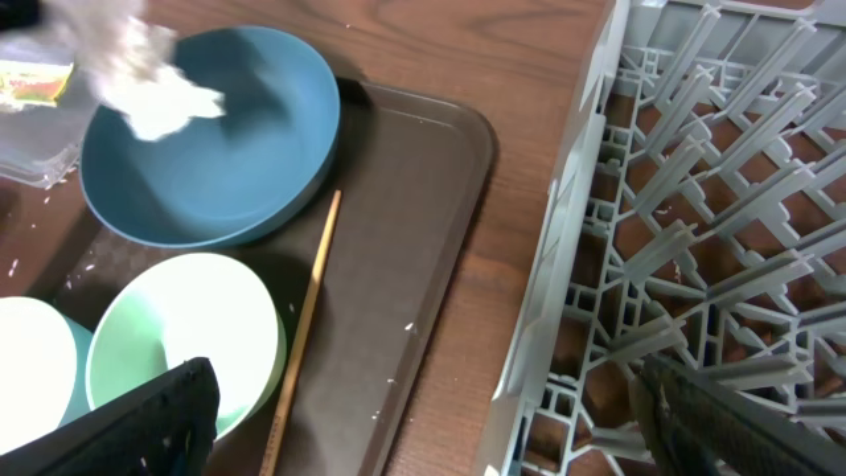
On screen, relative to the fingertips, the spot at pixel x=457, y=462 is lower.
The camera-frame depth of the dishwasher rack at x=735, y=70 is 34.2cm.
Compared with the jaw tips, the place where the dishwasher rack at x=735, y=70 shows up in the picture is higher.
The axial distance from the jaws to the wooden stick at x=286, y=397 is 14.1cm.
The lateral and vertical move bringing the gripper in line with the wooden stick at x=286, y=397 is 8.9cm to the left and 14.4cm down.
